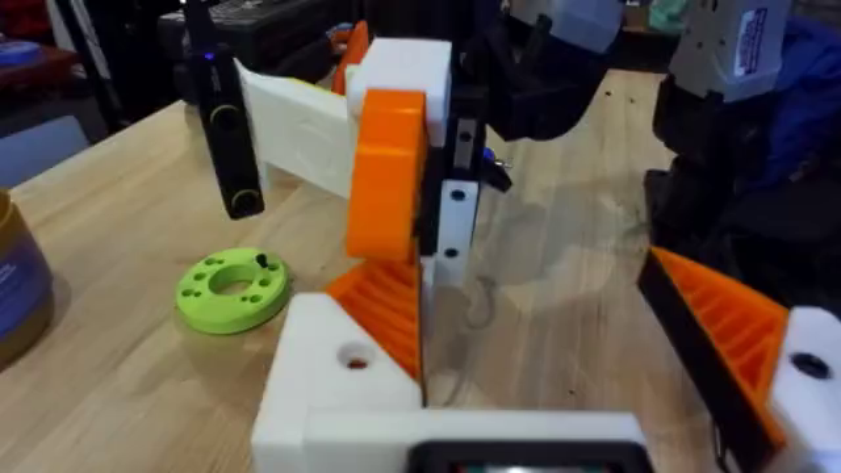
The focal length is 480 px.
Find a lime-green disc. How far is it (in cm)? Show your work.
Location: (224, 310)
Opposite edges: (176, 291), (288, 291)
Apparent span = 288 - 176 = 112 px
Actual span: about 8.9 cm
Distance from the camera = focal length * actual span / apparent span = 480 * 8.9 / 112 = 38.1 cm
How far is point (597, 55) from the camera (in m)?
0.302
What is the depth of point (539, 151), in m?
0.622
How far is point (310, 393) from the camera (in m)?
0.120
